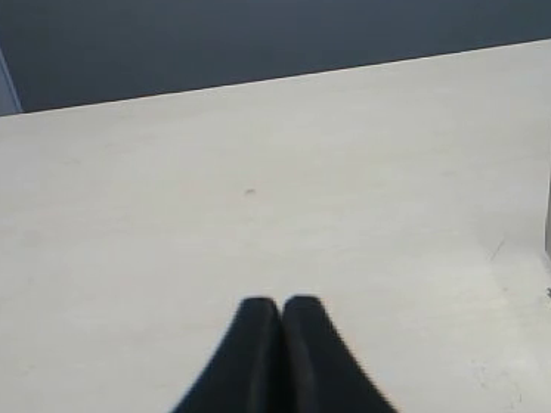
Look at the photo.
Query: What's the 3D distance point (x=339, y=384) to point (x=460, y=132), in mm? Tell me briefly.
Result: Somewhere around 523 millimeters.
Query: Need the farther of point (x=175, y=365) and point (x=118, y=177) from the camera. Tell me briefly.
Result: Looks like point (x=118, y=177).
Query: What distance is point (x=460, y=132) from the camera at, in mm? Tell me briefly.
Result: 586 millimeters.
Query: what is distance of point (x=350, y=285) to the camera
Measure in mm. Answer in a sentence.
Result: It's roughly 442 millimeters from the lens.
Query: Estimate, in the real 3D scene, the distance from point (x=25, y=398) to point (x=350, y=285). Measure in mm. Answer in a sentence.
Result: That's roughly 192 millimeters.
Query: I wonder if point (x=535, y=366) is further away from the camera than point (x=339, y=384). Reply YES or NO.
Result: YES
